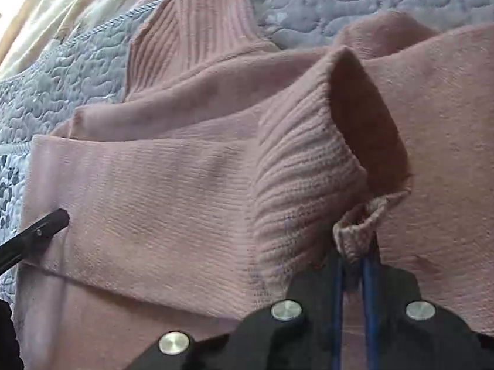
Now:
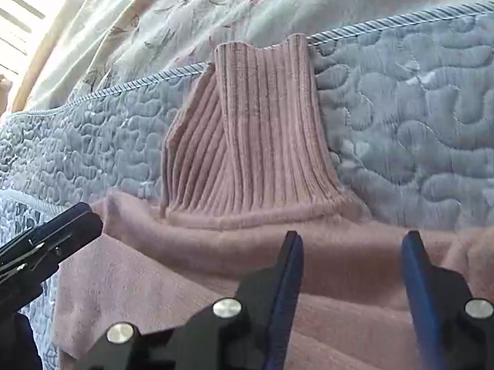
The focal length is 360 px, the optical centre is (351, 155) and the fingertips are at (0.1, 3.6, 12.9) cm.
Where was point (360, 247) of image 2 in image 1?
[277, 60]
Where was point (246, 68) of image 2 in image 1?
out of view
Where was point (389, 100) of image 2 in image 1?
out of view
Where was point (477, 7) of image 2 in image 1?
out of view
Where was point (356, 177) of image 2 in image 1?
[277, 35]
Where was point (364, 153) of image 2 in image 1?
[282, 19]
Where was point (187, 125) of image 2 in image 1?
[148, 31]
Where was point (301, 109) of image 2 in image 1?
[237, 1]
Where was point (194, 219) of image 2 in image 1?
[151, 90]
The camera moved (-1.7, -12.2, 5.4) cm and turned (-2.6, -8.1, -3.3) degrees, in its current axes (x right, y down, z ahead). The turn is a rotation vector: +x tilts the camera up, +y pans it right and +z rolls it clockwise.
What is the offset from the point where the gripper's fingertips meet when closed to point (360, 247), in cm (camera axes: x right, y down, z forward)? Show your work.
Same point in image 1: (277, 60)
Lens distortion: small
Corrected for the turn = (277, 60) rotated by (2.6, 8.1, 3.3) degrees = (334, 41)
Shift in y = 41 - 247 = -206 px
Pixels from centre = 41 - 155 = -114 px
Depth = (focal length * move down - pixels from centre * move ahead) / shift = (360 * (-12.2) - (-114) * 5.4) / (-206) = (-4392 - (-615.6)) / (-206) = -3776.4 / (-206) = 18.3 cm
Right of the camera = (x - centre x) * depth / focal length = (360 - 351) * 18.3 / 360 = 0.5 cm
Down from the camera = (y - centre y) * depth / focal length = (247 - 155) * 18.3 / 360 = 4.7 cm
From the fingertips = (right, down, depth) - fingertips = (0.5, 4.7, 18.3) - (0.1, 3.6, 12.9) = (0.4, 1.1, 5.4) cm
If I closed now, would that point be between the fingertips? no
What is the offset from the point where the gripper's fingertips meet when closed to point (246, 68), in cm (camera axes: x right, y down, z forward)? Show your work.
Same point in image 1: out of view, so can't triangulate
Depth by eye ~ 25.4 cm
Right of the camera ~ -7.8 cm
Down from the camera ~ -6.5 cm
From the fingertips = (right, down, depth) - fingertips = (-7.8, -6.5, 25.4) - (0.1, 3.6, 12.9) = (-7.9, -10.1, 12.5) cm
If I closed now, would that point be between the fingertips? no
